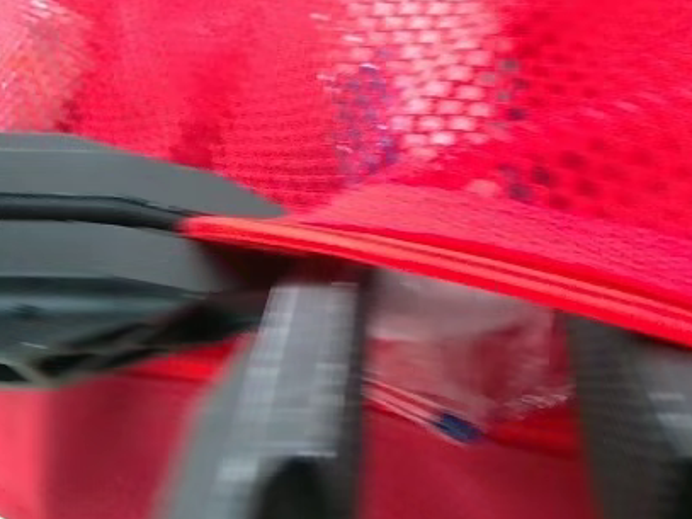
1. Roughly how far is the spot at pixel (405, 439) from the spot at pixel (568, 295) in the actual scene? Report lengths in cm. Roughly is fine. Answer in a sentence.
The straight-line distance between the spot at pixel (405, 439) and the spot at pixel (568, 295) is 5 cm.
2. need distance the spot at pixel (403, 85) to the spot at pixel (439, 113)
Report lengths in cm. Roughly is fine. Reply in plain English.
Straight-line distance, the spot at pixel (403, 85) to the spot at pixel (439, 113): 1 cm.
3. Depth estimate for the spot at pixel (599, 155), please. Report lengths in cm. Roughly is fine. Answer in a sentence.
From the viewpoint of this photo, the spot at pixel (599, 155) is 9 cm away.
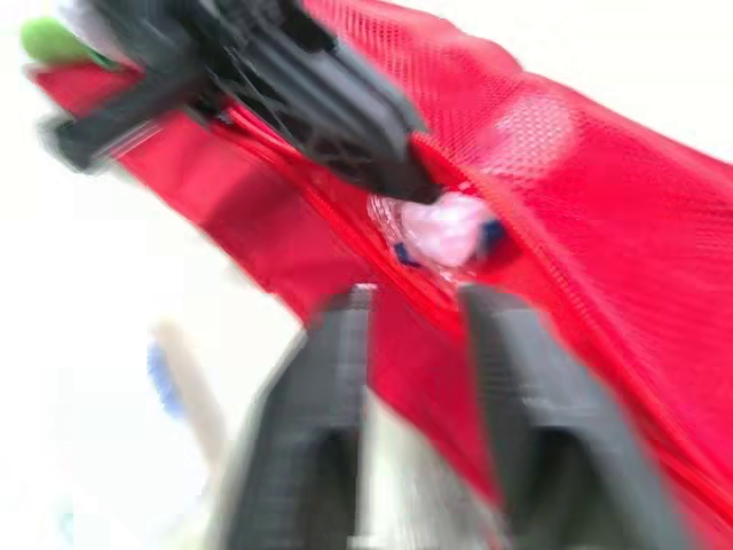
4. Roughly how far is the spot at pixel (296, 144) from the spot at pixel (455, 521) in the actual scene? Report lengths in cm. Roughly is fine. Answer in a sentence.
The straight-line distance between the spot at pixel (296, 144) and the spot at pixel (455, 521) is 12 cm.
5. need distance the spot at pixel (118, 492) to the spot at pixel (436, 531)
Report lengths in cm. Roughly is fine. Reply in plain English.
Straight-line distance, the spot at pixel (118, 492) to the spot at pixel (436, 531): 9 cm.
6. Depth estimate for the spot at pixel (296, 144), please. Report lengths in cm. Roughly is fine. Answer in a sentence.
From the viewpoint of this photo, the spot at pixel (296, 144) is 15 cm away.
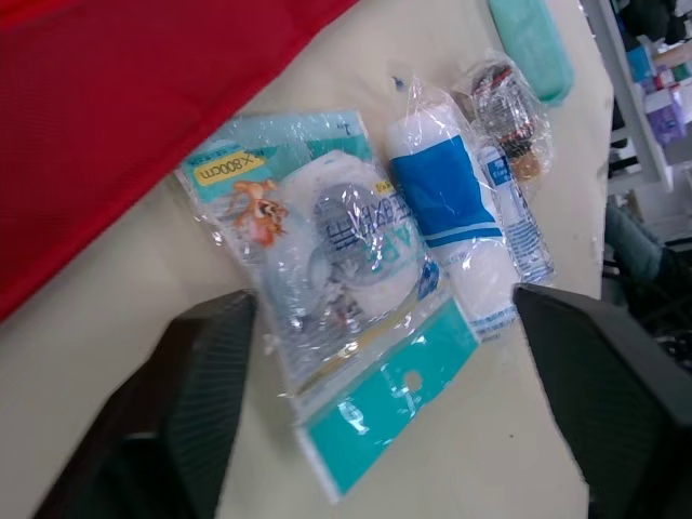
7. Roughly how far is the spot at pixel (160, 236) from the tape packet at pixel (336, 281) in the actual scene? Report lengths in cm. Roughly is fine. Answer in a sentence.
The straight-line distance between the spot at pixel (160, 236) and the tape packet at pixel (336, 281) is 5 cm.
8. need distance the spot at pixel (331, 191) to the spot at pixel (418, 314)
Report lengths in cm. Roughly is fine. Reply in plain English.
Straight-line distance, the spot at pixel (331, 191) to the spot at pixel (418, 314): 5 cm.
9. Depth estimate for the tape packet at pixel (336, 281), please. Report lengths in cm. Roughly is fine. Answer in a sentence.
From the viewpoint of this photo, the tape packet at pixel (336, 281) is 12 cm away.
